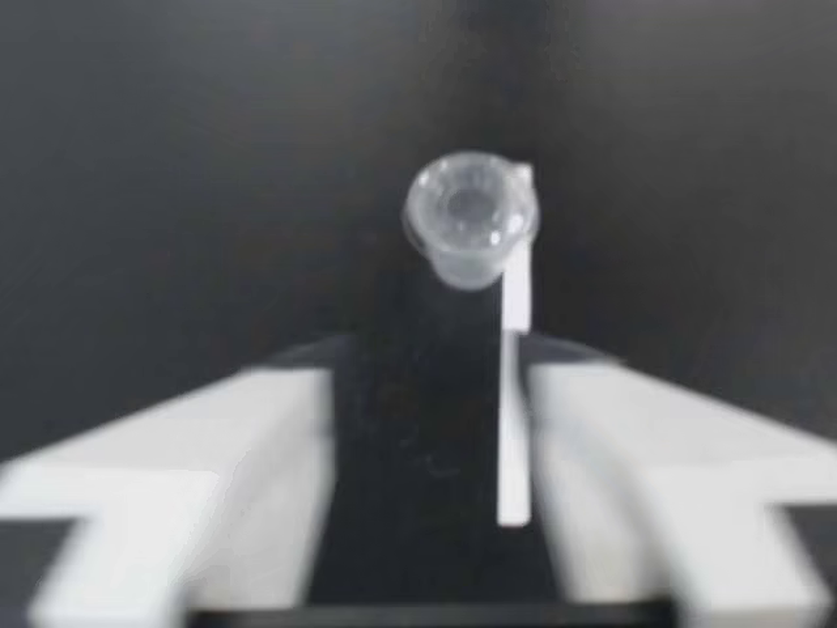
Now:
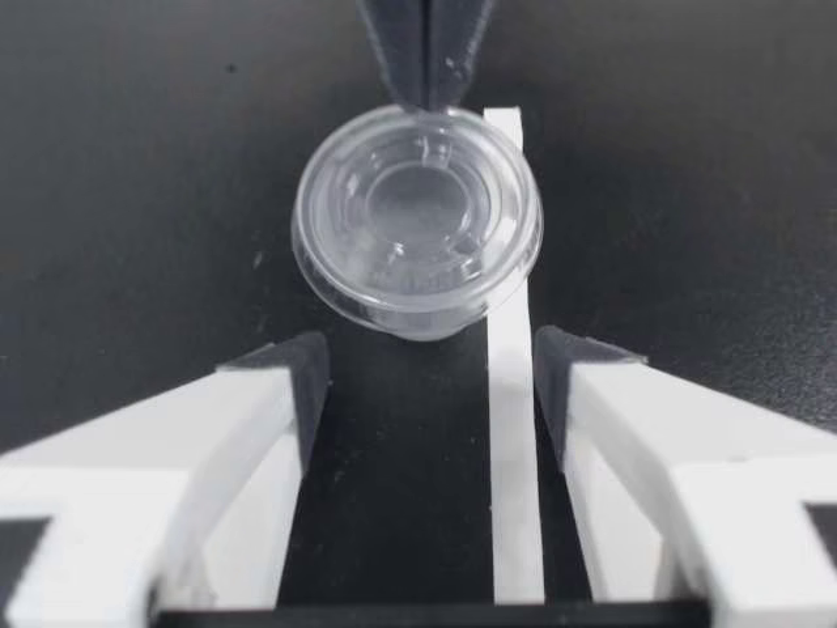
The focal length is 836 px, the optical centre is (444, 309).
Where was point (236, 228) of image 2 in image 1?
[364, 226]
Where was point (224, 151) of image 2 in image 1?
[358, 184]
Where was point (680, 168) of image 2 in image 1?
[618, 209]
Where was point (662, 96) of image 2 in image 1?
[611, 169]
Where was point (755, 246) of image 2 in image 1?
[657, 252]
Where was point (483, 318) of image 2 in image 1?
[501, 280]
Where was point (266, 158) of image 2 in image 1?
[382, 190]
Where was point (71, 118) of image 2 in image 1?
[269, 162]
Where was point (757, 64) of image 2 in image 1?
[668, 155]
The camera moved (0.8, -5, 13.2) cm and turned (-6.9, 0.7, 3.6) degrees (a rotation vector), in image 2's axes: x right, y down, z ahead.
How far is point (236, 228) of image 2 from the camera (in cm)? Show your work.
In image 1: (364, 226)
Lens distortion: small
Corrected for the turn = (364, 226) rotated by (6.9, -0.7, -3.6) degrees = (344, 128)
Parallax in x = 344 − 236 = 108 px
Pixels from centre = 344 − 444 = -100 px
Depth = (focal length × move right − pixels from centre × move ahead) / parallax = (836 × 0.8 − (-100) × 13.2) / 108 = (668.8 − (-1320)) / 108 = 1988.8 / 108 = 18.4 cm
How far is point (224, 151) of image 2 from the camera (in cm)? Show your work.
In image 1: (358, 184)
Lens distortion: small
Corrected for the turn = (358, 184) rotated by (6.9, -0.7, -3.6) degrees = (334, 85)
Parallax in x = 334 − 224 = 110 px
Pixels from centre = 334 − 444 = -110 px
Depth = (focal length × move right − pixels from centre × move ahead) / parallax = (836 × 0.8 − (-110) × 13.2) / 110 = (668.8 − (-1452)) / 110 = 2120.8 / 110 = 19.3 cm
